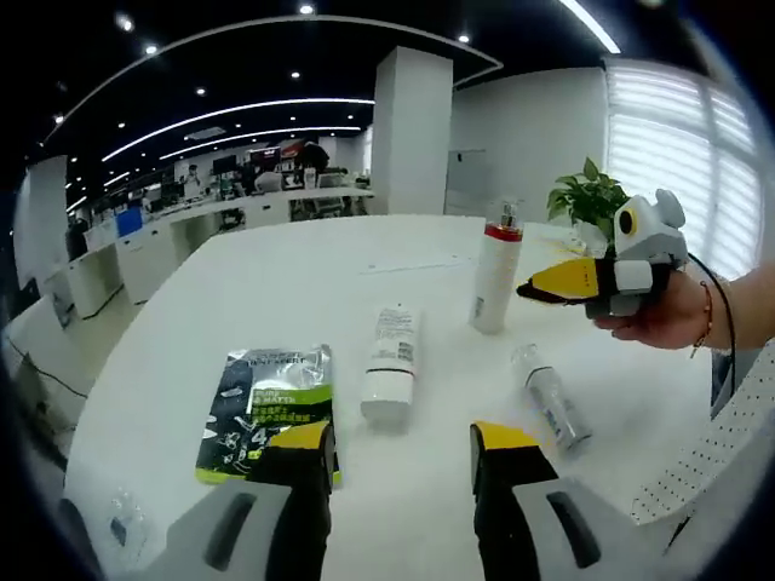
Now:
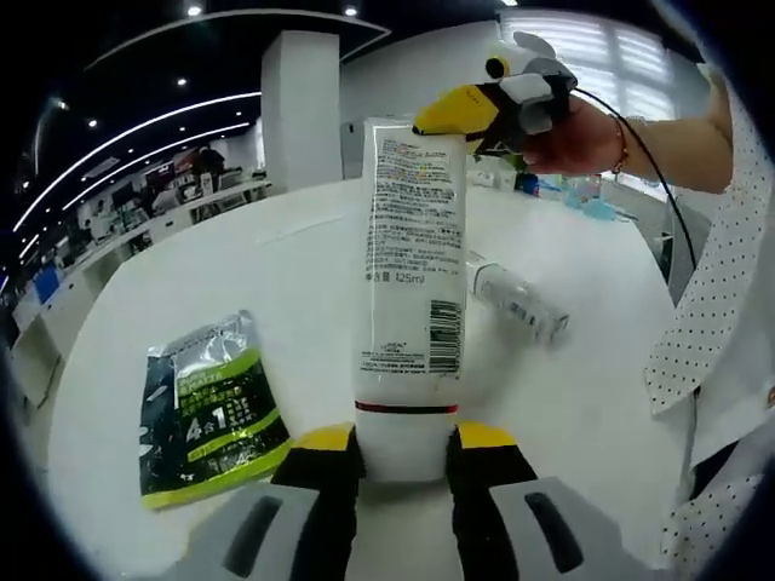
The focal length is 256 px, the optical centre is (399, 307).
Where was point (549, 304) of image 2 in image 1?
[577, 422]
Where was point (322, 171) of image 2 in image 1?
[426, 193]
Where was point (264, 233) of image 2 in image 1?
[357, 260]
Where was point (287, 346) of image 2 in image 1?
[355, 393]
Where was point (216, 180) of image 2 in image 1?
[319, 177]
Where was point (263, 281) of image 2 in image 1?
[348, 318]
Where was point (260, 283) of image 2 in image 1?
[345, 321]
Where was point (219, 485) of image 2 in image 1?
hidden
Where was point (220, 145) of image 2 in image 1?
[329, 143]
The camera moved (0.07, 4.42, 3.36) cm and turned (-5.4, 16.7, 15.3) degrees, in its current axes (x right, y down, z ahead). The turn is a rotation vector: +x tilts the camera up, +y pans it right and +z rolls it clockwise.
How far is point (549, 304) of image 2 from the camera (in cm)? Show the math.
Same point in image 1: (577, 422)
Lens distortion: too large to triangulate
Estimated depth ≈ 16.6 cm
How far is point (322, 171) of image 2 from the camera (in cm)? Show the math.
Same point in image 1: (426, 193)
Lens distortion: too large to triangulate
Estimated depth ≈ 239.3 cm
